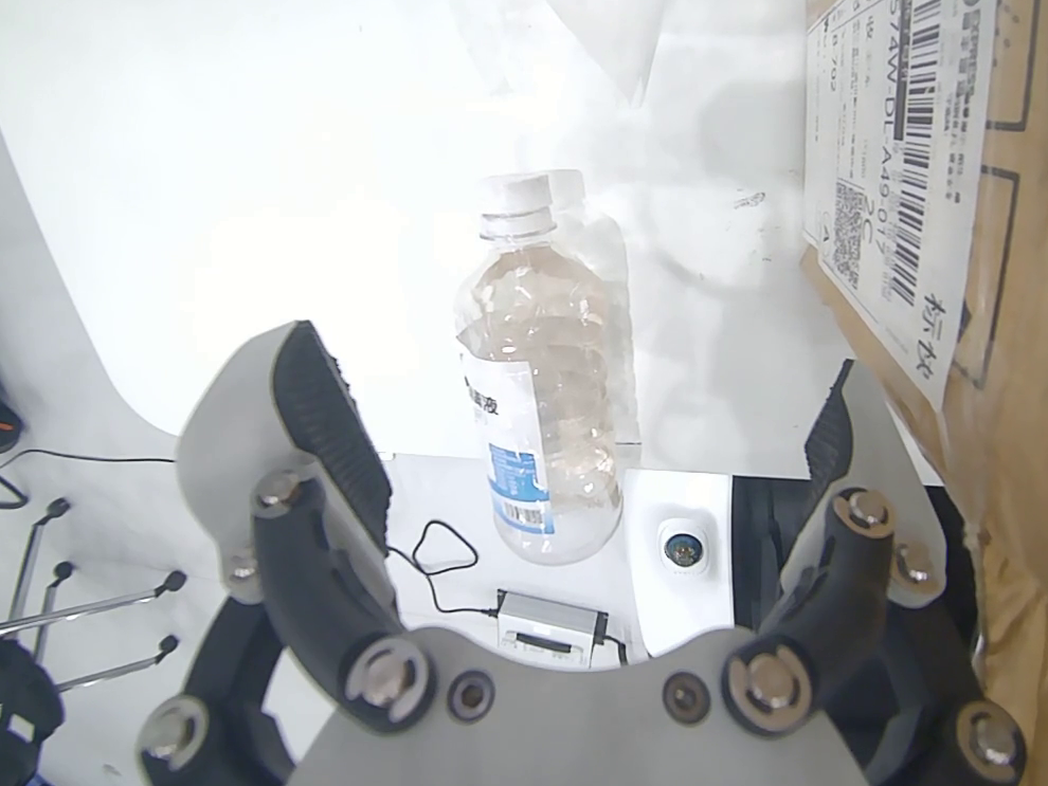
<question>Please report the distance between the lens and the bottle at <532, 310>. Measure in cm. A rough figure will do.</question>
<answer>I'd estimate 22 cm.</answer>
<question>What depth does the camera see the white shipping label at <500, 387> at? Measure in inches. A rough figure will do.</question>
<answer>Looks like 8 in.</answer>
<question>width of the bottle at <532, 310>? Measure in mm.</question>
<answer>The bottle at <532, 310>: about 66 mm.</answer>
